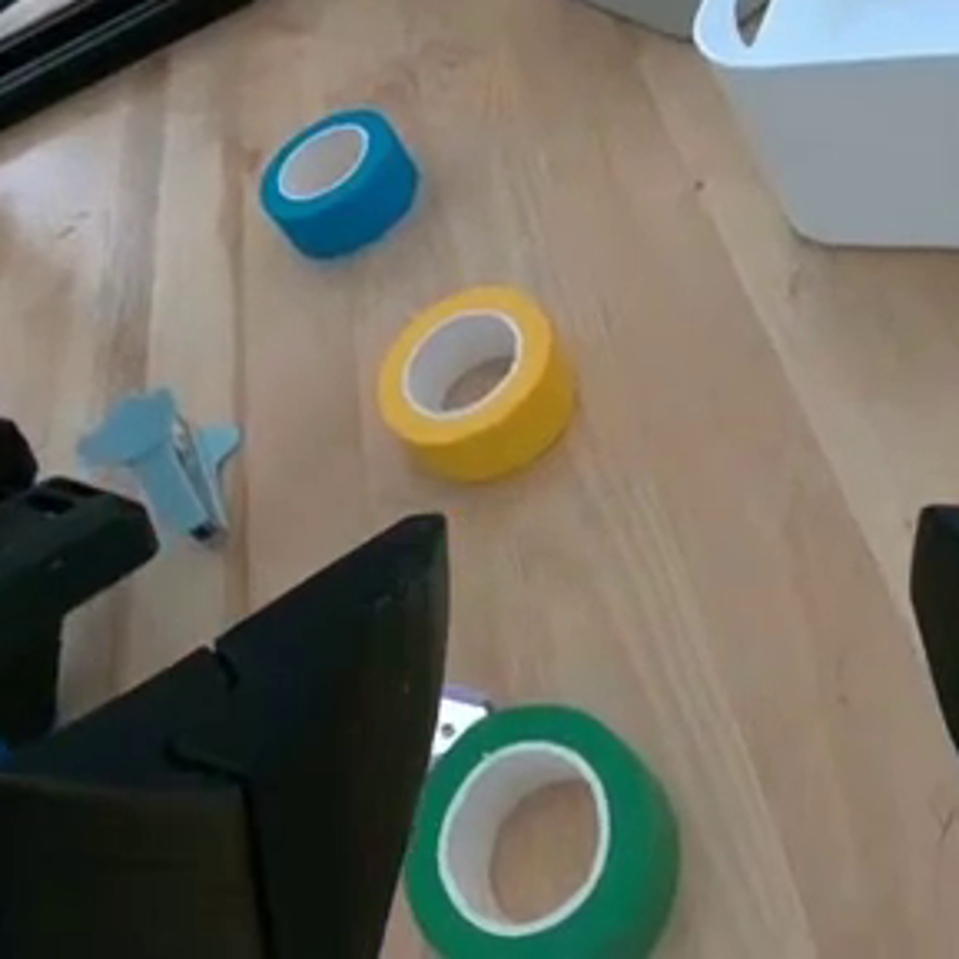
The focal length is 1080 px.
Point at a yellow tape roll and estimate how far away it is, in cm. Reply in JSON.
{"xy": [479, 439], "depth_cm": 32.8}
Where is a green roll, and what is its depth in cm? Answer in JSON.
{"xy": [529, 748], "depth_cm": 25.8}
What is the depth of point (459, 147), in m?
0.455
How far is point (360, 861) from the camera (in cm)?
7.7
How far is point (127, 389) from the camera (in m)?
0.442
